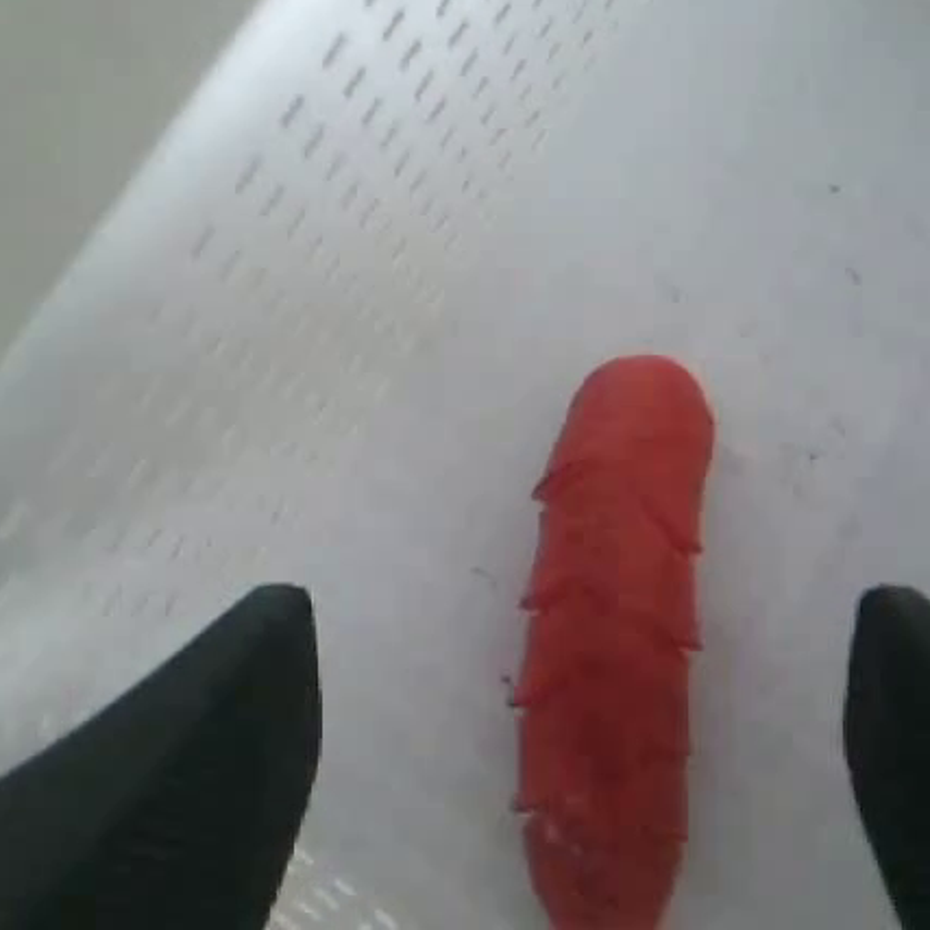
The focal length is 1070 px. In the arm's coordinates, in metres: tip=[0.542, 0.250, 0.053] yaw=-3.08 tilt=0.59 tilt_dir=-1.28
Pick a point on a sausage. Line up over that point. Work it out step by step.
Sausage: pixel (617, 475)
Spot straight below the gripper: (629, 646)
Error right in the image ≈ -0.002 m
Error up in the image ≈ 0.027 m
Image right, in the arm's axes = (cos(yaw), sin(yaw)) = (cos(-3.08), sin(-3.08)) = (-0.998, -0.062)
Image up, in the arm's axes = (-sin(yaw), cos(yaw)) = (0.062, -0.998)
Move = error right × image right + error up × image up = -0.002 × (-0.998, -0.062) + 0.027 × (0.062, -0.998) = (0.004, -0.027) m
Goal = tip + move = (0.542, 0.250) + (0.004, -0.027) = (0.546, 0.223) m
Length of the move = √(0.004² + (-0.027)²) = 0.027 m
Lined up to begin with (within 0.02 m)? 0.027 ≥ 0.02, so no
